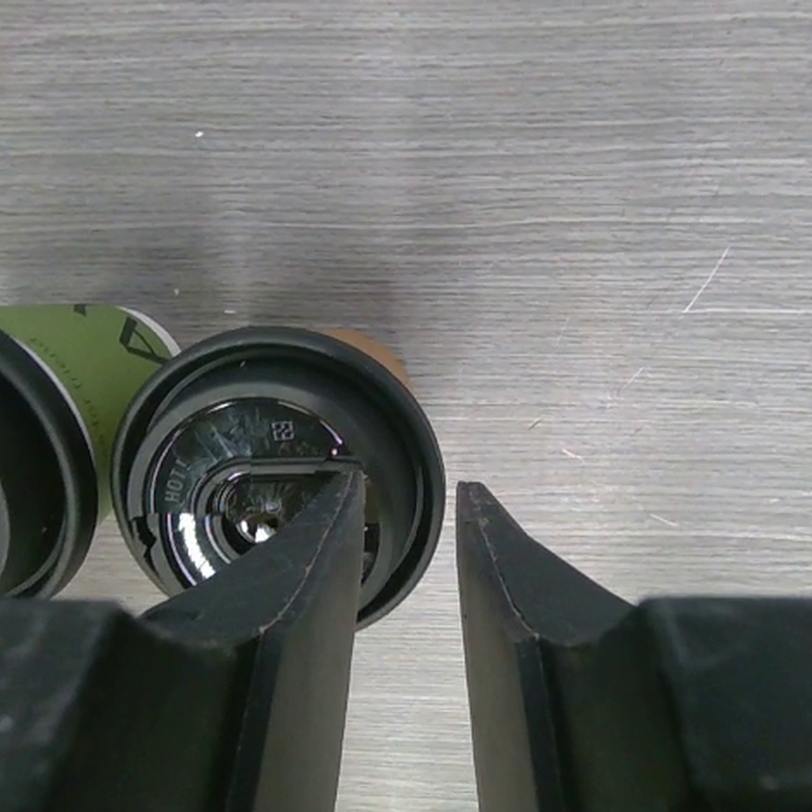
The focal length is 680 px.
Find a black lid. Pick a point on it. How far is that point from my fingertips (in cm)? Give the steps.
Where the fingertips would meet: at (406, 495), depth ≈ 14.9 cm
Black lid: at (237, 431), depth ≈ 16.0 cm
Ahead = object depth − fingertip depth = 16.0 − 14.9 = 1.1 cm
Right of the fingertips ≈ -4.0 cm
Down from the fingertips ≈ -1.4 cm
Distance = √(ahead² + right² + down²) = √(1.1² + (-4.0)² + (-1.4)²) = 4.4 cm
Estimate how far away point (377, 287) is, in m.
0.25
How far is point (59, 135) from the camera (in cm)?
24.6
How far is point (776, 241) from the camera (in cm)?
24.1
